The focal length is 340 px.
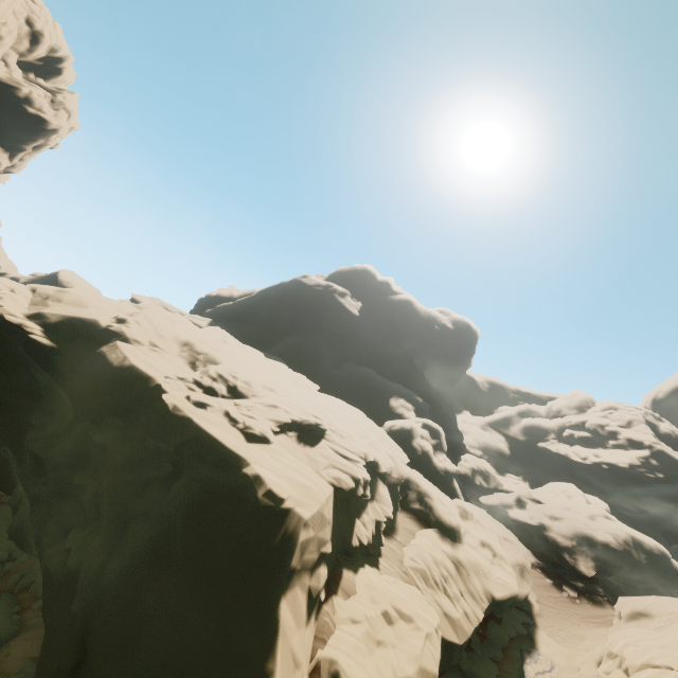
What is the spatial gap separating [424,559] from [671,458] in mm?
51660

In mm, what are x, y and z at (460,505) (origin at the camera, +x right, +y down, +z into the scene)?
(10405, 14312, 29078)

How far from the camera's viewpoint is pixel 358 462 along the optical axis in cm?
1972

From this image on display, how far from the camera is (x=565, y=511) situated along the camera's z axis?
3966 cm

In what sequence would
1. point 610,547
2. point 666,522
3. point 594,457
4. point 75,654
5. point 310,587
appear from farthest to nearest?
point 666,522, point 594,457, point 610,547, point 310,587, point 75,654

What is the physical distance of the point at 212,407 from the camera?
686 inches

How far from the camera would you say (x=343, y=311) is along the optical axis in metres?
56.3

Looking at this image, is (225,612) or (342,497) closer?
(225,612)

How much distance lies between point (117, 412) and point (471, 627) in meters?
22.3

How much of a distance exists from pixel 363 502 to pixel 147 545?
37.2 feet

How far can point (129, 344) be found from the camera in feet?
61.5

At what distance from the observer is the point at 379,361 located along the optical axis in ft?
190

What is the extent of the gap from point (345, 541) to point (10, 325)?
766 inches

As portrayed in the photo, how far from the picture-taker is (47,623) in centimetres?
1157

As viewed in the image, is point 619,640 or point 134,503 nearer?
point 134,503

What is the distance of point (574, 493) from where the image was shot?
4431cm

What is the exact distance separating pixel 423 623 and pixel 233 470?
1137 centimetres

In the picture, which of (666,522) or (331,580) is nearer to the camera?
(331,580)

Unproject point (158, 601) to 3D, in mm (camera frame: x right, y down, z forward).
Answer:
(-5644, 8194, 10594)

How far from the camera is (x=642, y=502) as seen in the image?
5891 centimetres

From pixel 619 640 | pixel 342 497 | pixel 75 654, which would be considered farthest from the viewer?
pixel 619 640

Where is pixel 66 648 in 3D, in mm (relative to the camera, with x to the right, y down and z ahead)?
(-8141, 9248, 10117)

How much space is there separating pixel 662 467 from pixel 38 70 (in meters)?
106
